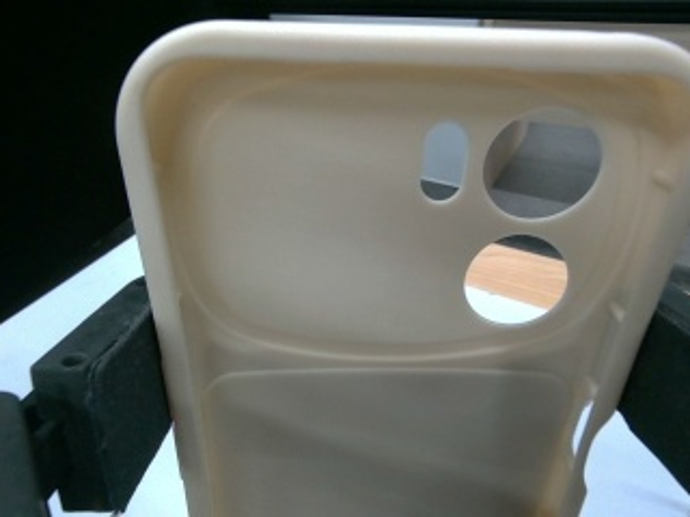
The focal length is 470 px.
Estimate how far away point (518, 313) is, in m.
0.397
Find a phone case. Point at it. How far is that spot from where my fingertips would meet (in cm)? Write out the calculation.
Where the fingertips would meet: at (385, 285), depth: about 11.2 cm
Phone case: at (408, 324), depth: about 8.2 cm
Forward = object depth - fingertip depth = 8.2 - 11.2 = -3.0 cm
Right of the fingertips: about 0.2 cm
Down from the fingertips: about 0.5 cm
Distance = sqrt(forward^2 + right^2 + down^2) = sqrt((-3.0)^2 + 0.2^2 + 0.5^2) = 3.0 cm
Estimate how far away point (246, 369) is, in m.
0.087
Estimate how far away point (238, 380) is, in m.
0.087
